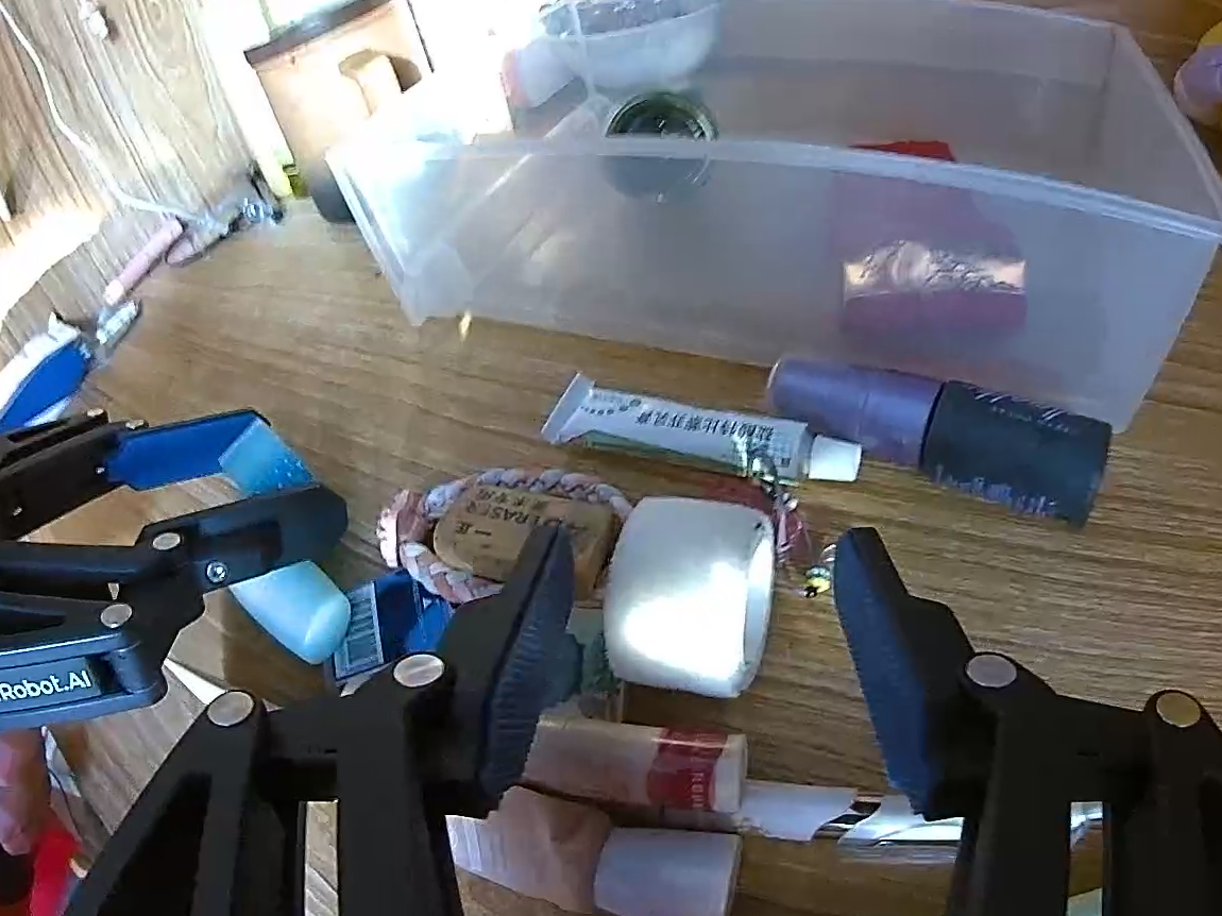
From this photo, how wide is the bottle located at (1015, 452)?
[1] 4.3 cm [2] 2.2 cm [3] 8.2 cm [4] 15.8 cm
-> 2
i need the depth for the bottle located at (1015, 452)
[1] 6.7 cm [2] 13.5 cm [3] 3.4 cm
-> 2
